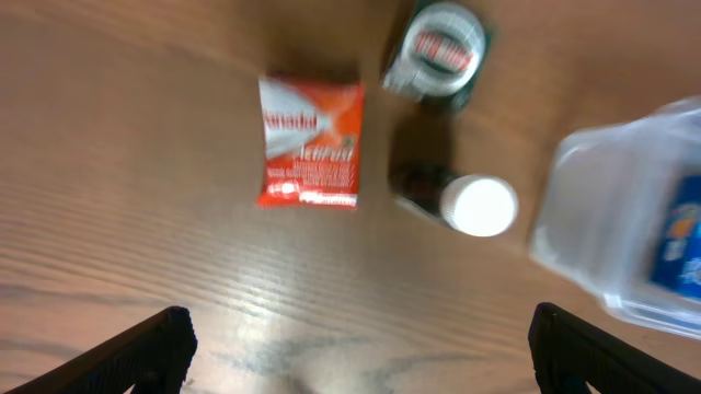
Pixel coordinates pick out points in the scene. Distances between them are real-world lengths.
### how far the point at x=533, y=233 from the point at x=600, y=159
It's about 82 mm.

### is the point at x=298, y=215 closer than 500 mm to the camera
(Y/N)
Y

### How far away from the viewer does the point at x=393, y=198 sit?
It's roughly 280 mm from the lens.

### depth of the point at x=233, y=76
Depth: 257 mm.

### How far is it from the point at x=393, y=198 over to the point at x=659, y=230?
Around 240 mm.

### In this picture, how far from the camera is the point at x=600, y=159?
Approximately 242 mm.

